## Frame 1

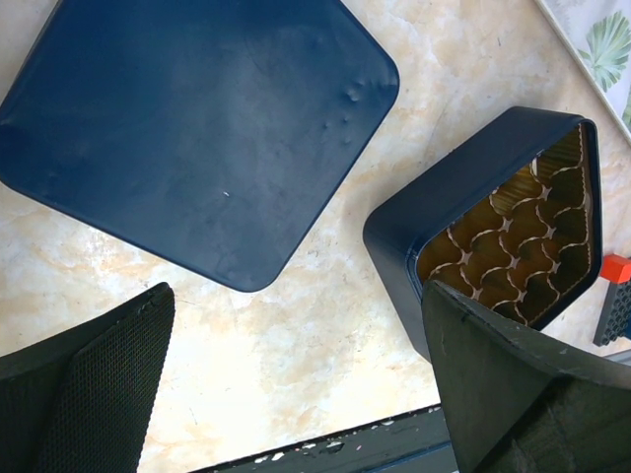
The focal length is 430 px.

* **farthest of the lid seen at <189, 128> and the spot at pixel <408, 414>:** The spot at pixel <408, 414>.
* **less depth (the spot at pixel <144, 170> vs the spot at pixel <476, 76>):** The spot at pixel <144, 170>.
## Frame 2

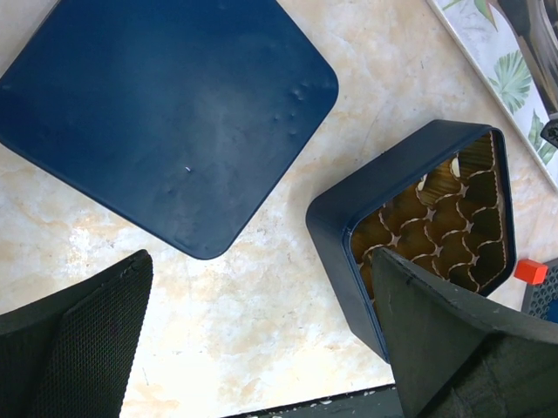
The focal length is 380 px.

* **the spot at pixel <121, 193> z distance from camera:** 25.1 cm.
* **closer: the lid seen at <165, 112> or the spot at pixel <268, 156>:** The lid seen at <165, 112>.
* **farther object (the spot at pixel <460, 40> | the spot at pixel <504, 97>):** The spot at pixel <504, 97>.
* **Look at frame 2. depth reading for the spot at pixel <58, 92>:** 21.8 cm.
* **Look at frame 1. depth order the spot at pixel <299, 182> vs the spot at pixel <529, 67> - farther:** The spot at pixel <529, 67>.
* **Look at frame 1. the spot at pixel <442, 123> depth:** 33.1 cm.
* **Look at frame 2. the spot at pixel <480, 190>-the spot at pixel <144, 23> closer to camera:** The spot at pixel <144, 23>.
